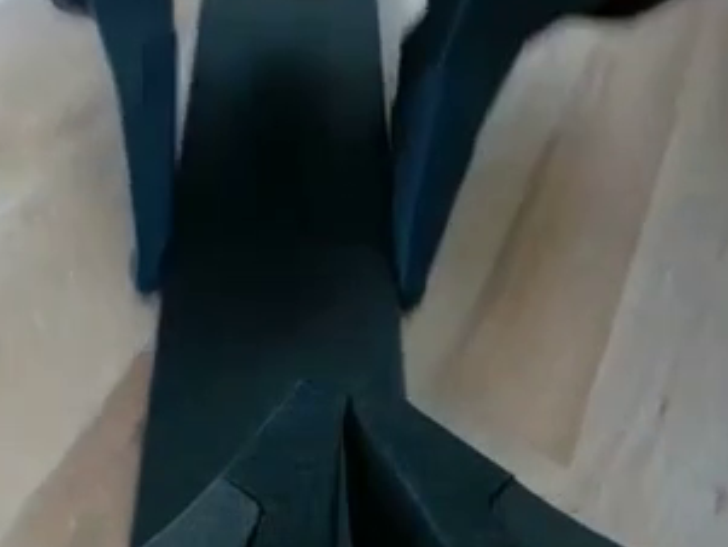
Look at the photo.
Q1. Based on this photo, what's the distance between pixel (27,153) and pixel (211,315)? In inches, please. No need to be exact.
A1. About 3 in, straight-line.

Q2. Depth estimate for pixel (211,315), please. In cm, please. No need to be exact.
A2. It's roughly 14 cm from the lens.

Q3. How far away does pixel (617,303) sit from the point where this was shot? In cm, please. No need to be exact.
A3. 19 cm from the camera.

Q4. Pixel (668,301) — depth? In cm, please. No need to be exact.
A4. 20 cm from the camera.

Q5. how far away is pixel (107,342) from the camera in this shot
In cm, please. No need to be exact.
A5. That's 16 cm.

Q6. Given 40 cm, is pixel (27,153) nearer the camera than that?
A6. Yes

